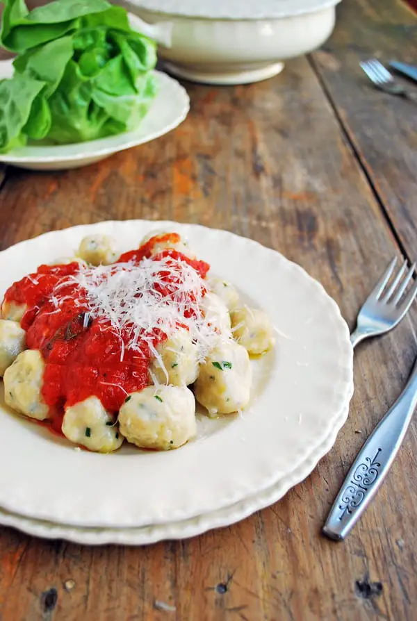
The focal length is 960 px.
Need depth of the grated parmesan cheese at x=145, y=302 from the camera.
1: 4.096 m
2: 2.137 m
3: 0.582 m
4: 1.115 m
3
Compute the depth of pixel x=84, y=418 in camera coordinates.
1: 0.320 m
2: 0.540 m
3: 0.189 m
2
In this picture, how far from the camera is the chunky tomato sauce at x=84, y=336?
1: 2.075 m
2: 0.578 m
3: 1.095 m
2
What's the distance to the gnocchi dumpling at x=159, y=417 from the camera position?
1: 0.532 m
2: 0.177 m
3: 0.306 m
1
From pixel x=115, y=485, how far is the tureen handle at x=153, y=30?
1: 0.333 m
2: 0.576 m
2
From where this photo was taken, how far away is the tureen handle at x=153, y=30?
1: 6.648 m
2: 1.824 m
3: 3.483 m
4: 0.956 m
4
